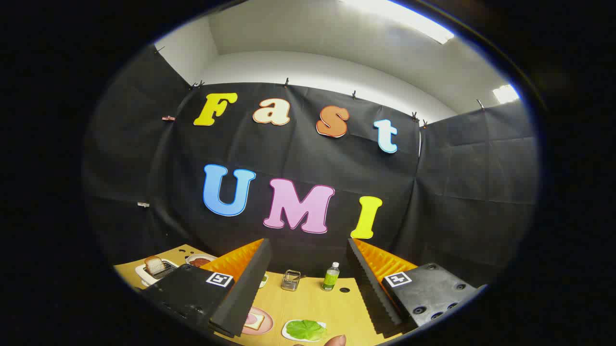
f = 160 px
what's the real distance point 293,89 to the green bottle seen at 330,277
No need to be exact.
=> Somewhere around 1280 mm.
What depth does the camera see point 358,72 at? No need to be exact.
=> 1120 mm.
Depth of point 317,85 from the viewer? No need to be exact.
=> Its depth is about 1023 mm.
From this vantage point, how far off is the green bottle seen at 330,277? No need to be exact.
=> It's 588 mm away.
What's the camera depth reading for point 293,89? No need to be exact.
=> About 906 mm.
